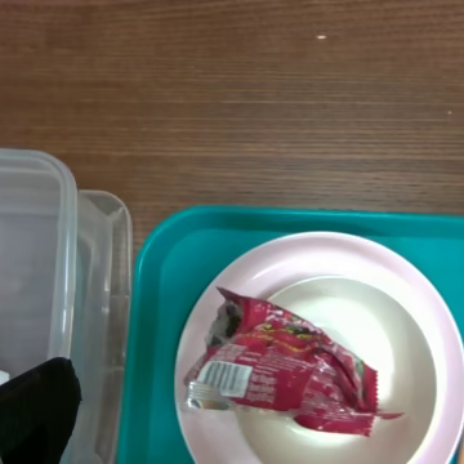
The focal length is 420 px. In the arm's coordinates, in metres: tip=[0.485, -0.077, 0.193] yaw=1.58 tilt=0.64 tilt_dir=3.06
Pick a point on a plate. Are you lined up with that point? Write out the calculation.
Plate: pixel (330, 275)
Going straight down, the gripper lands at: (260, 342)
Error right in the image ≈ 0.045 m
Error up in the image ≈ 0.040 m
Image right, in the arm's axes = (cos(yaw), sin(yaw)) = (cos(1.58), sin(1.58)) = (-0.009, 1.000)
Image up, in the arm's axes = (-sin(yaw), cos(yaw)) = (-1.000, -0.009)
Move = error right × image right + error up × image up = 0.045 × (-0.009, 1.000) + 0.040 × (-1.000, -0.009) = (-0.040, 0.045) m
New position = tip + move = (0.485, -0.077) + (-0.040, 0.045) = (0.445, -0.032) m
Distance to move = √((-0.040)² + 0.045²) = 0.060 m
Lined up (within 0.02 m)? 0.060 ≥ 0.02, so no
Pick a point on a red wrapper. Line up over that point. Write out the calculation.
Red wrapper: pixel (275, 366)
Going straight down, the gripper lands at: (260, 342)
Error right in the image ≈ 0.009 m
Error up in the image ≈ -0.013 m
Image right, in the arm's axes = (cos(yaw), sin(yaw)) = (cos(1.58), sin(1.58)) = (-0.009, 1.000)
Image up, in the arm's axes = (-sin(yaw), cos(yaw)) = (-1.000, -0.009)
Move = error right × image right + error up × image up = 0.009 × (-0.009, 1.000) + (-0.013) × (-1.000, -0.009) = (0.013, 0.009) m
New position = tip + move = (0.485, -0.077) + (0.013, 0.009) = (0.498, -0.068) m
Distance to move = √(0.013² + 0.009²) = 0.016 m
Lined up before the move (within 0.02 m)? 0.016 < 0.02, so yes
